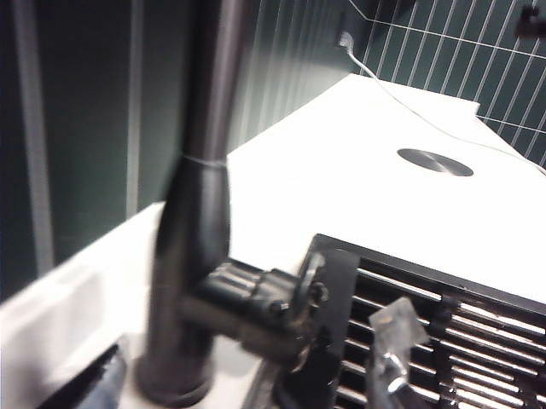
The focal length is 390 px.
(1) please estimate depth for the white worktop at column 341, row 179
Options: 29.7 cm | 13.9 cm | 63.5 cm | 135.8 cm
Solution: 63.5 cm
(2) hey which is further back, the sink at column 444, row 328 or the faucet at column 200, row 214
Options: the faucet | the sink
Solution: the sink
(3) I need the depth offset of the point at column 342, row 38 relative to the round metal disc at column 435, row 163, please.
Options: 19.0 cm | 35.2 cm
Solution: 19.0 cm
(4) Depth check: which is nearer the camera, the point at column 107, row 210 or the point at column 486, row 121?
Options: the point at column 486, row 121 | the point at column 107, row 210
Solution: the point at column 107, row 210
(5) How much distance separates the camera from the point at column 453, row 174?
Options: 383.4 cm | 79.6 cm | 174.8 cm | 841.2 cm
Solution: 79.6 cm
